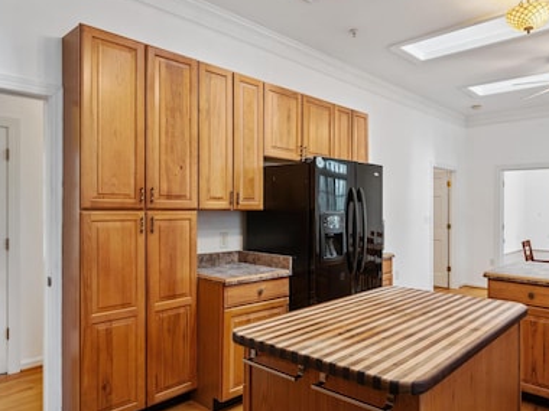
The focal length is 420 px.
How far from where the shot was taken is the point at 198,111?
116 inches

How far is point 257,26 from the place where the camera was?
11.8 feet

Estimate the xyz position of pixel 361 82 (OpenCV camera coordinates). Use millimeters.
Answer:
(1024, -1413, 4734)

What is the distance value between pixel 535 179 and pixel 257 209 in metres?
7.19

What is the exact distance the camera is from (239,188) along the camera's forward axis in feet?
10.5

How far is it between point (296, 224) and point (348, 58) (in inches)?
83.8

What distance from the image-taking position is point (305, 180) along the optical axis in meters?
3.08

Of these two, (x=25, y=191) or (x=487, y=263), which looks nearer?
(x=25, y=191)

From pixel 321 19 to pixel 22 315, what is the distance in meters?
3.46

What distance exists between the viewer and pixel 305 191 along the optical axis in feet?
10.1

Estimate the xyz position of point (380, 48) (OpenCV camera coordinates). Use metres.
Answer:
(1.04, -1.53, 3.98)

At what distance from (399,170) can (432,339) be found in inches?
170

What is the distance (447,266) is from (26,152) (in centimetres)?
592

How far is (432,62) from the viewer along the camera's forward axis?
14.2 ft

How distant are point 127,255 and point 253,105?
1.47 m

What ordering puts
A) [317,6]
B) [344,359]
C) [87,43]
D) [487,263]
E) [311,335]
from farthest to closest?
[487,263] > [317,6] > [87,43] > [311,335] > [344,359]

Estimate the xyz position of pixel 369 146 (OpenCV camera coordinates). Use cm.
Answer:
(112, -69, 477)

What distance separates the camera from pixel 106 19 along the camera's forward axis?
285cm

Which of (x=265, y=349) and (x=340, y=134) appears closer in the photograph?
(x=265, y=349)

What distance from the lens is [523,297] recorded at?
2.65m

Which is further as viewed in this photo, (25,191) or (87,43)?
(25,191)

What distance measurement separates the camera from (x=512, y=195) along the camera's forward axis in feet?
25.7

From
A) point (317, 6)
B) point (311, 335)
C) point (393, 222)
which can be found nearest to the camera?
point (311, 335)
